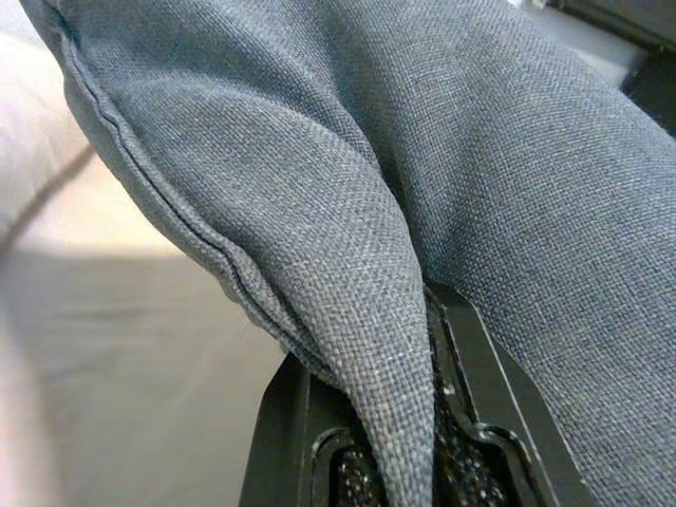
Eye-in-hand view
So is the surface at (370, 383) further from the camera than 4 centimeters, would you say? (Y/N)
Y
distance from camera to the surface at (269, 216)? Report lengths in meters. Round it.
0.07
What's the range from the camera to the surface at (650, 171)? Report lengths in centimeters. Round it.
9
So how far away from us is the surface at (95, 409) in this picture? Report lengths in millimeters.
287
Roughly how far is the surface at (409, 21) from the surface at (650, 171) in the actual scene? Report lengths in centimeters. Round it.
7
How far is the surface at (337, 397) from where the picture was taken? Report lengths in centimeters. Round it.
6
